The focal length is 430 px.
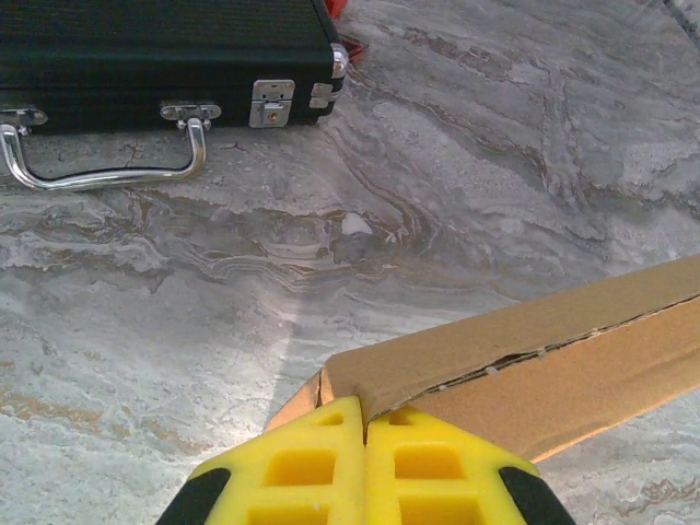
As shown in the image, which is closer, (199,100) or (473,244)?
(199,100)

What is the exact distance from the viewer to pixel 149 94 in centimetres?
24.7

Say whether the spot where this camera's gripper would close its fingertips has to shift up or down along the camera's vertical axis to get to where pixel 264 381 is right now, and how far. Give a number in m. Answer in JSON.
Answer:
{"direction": "down", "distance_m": 0.030}

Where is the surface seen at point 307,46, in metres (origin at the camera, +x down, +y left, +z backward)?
(-0.136, 0.030, -0.268)

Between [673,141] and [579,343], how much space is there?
19.34 inches

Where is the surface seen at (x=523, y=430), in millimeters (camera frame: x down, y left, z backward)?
(42, -43, -108)

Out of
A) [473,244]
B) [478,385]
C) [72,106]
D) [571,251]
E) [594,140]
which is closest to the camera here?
[478,385]

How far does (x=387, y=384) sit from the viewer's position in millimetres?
92

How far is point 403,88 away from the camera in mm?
379

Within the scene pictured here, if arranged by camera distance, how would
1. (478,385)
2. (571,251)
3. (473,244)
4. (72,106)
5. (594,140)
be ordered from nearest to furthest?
(478,385)
(72,106)
(473,244)
(571,251)
(594,140)

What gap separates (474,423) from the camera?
10.1cm

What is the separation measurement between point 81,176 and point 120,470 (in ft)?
0.529

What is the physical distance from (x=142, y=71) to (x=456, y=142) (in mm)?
244

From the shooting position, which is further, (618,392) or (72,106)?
(72,106)

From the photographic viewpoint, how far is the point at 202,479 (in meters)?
0.061

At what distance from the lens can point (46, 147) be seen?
0.257 meters

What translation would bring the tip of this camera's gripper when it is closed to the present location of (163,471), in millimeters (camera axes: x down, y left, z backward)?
(65, 93, -110)

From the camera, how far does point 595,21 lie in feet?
1.809

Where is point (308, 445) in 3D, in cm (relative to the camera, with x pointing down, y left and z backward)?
(3.0, 0.8, -7.0)

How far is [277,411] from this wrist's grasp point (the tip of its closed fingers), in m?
0.145

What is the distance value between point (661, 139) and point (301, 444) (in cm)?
55.5

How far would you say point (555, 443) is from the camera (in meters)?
0.112

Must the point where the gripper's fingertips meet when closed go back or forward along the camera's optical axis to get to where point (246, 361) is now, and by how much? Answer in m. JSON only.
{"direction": "forward", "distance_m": 0.145}

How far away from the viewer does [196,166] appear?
26.8 cm

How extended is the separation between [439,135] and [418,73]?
7.3 centimetres

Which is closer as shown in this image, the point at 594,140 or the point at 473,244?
the point at 473,244

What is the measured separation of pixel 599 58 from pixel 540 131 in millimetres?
194
